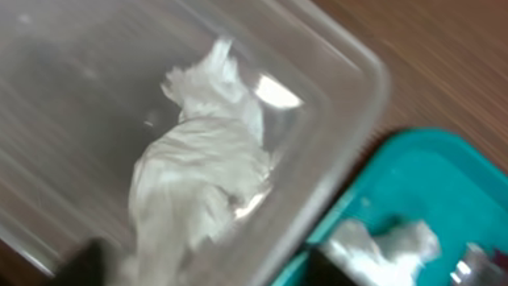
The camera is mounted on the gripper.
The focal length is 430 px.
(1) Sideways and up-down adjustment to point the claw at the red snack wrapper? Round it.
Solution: right 19 cm, then down 16 cm
